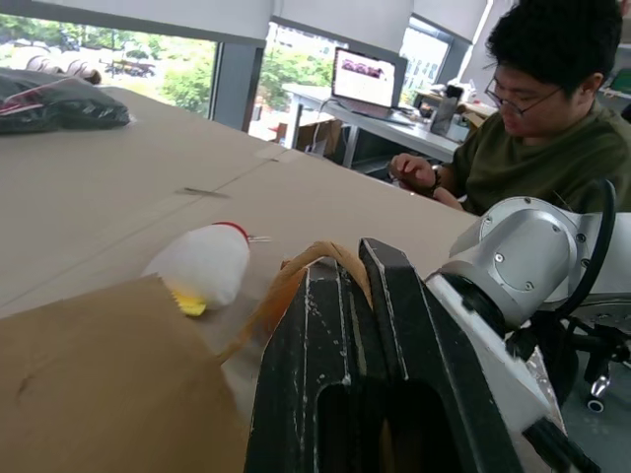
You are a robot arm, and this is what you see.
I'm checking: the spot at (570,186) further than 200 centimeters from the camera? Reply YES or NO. NO
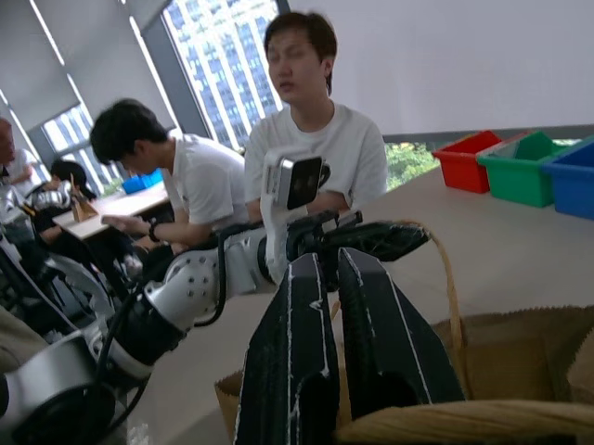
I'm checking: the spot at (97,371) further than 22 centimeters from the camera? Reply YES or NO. YES
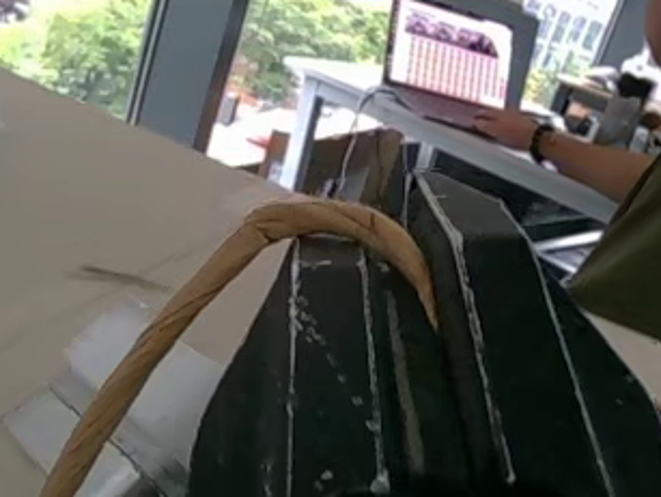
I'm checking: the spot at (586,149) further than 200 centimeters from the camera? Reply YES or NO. NO
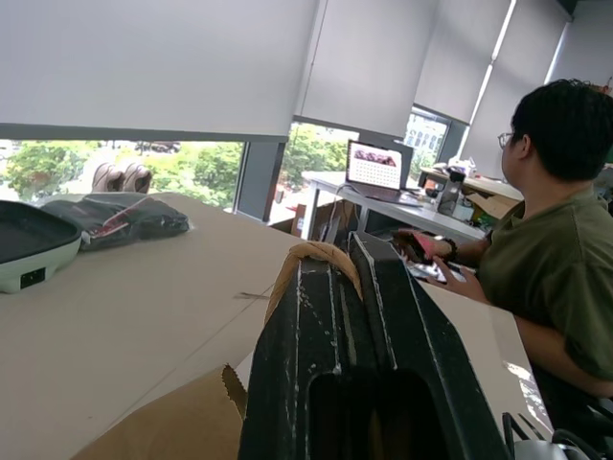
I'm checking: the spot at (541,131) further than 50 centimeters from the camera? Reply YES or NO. YES
